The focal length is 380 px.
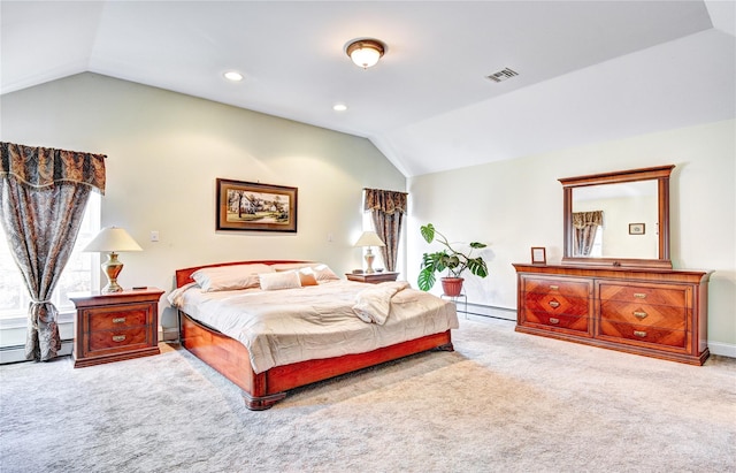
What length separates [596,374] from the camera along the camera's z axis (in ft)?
10.5

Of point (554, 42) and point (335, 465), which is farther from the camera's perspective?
point (554, 42)

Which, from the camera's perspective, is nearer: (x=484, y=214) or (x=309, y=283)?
(x=309, y=283)

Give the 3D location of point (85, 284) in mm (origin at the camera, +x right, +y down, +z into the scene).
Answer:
(-2939, 503, 3943)

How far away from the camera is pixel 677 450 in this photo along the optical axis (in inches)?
81.0

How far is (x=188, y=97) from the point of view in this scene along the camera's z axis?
14.5 feet

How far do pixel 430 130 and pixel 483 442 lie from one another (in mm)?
4325

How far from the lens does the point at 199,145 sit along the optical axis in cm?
450

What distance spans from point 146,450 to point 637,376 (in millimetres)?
3614

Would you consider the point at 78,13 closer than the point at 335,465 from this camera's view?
No

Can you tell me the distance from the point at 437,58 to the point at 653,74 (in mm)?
2044

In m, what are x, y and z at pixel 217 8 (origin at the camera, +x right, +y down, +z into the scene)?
(-1.07, -1.63, 2.71)

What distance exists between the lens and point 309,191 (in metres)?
5.43

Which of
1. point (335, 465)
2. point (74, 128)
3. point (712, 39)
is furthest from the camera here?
point (74, 128)

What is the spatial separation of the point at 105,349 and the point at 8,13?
2.66 meters

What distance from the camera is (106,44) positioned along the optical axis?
326 cm

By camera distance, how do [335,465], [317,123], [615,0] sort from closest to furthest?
[335,465] → [615,0] → [317,123]

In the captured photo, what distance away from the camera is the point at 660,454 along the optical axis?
2.02 metres

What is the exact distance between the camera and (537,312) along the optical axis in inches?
180

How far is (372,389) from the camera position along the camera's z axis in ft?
9.40

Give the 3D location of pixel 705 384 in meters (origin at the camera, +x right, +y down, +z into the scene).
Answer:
(2.66, 1.17, 2.99)

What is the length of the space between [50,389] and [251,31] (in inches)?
124

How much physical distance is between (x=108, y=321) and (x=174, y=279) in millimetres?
885
